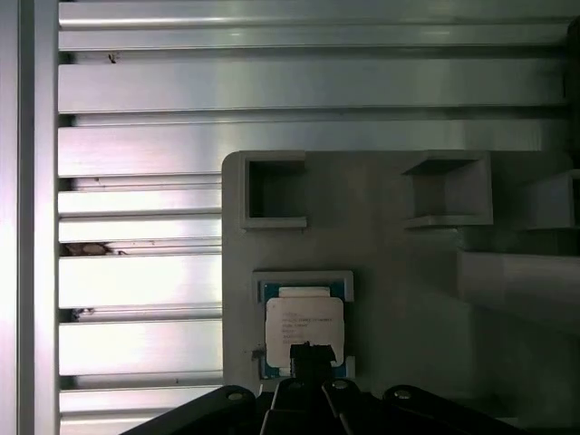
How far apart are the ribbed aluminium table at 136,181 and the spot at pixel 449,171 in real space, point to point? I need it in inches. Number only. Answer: 7.4
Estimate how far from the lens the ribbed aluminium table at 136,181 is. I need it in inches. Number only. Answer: 8.7
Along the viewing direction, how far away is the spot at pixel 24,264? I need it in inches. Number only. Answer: 8.4
